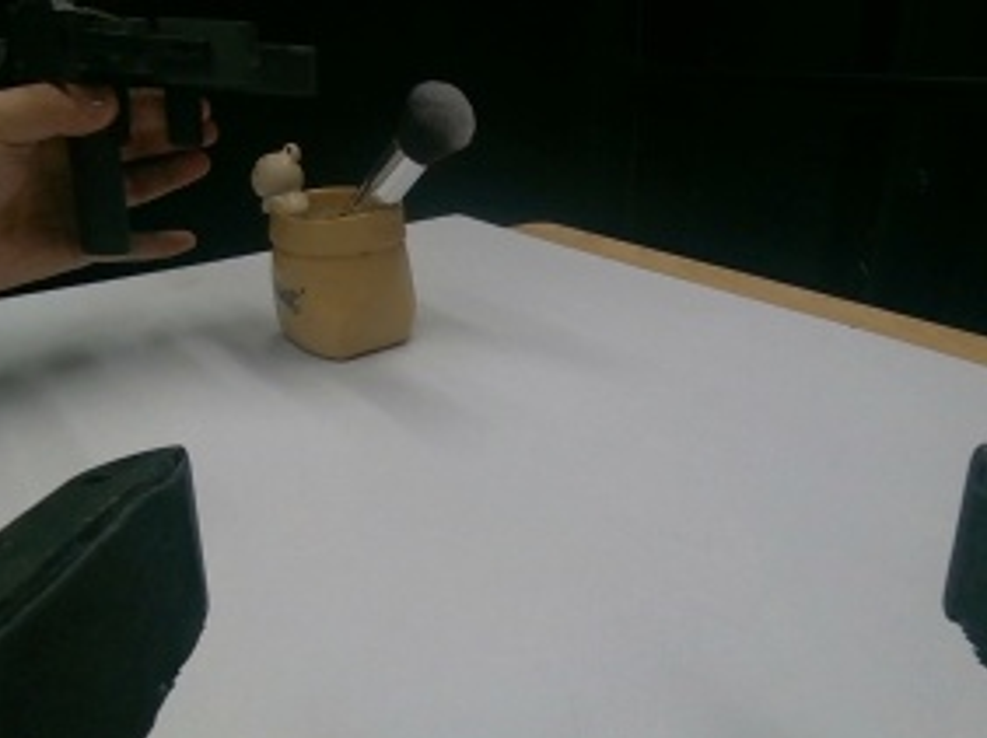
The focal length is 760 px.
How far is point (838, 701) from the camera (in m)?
0.201
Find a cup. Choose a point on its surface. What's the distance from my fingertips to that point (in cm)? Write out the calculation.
Where the fingertips would meet: pixel (562, 464), depth ≈ 11.2 cm
Cup: pixel (341, 264), depth ≈ 38.9 cm
Ahead = object depth − fingertip depth = 38.9 − 11.2 = 27.7 cm
Right of the fingertips ≈ -9.1 cm
Down from the fingertips ≈ -8.6 cm
Total distance = √(ahead² + right² + down²) = √(27.7² + (-9.1)² + (-8.6)²) = 30.4 cm
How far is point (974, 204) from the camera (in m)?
1.693
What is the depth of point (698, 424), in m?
0.339
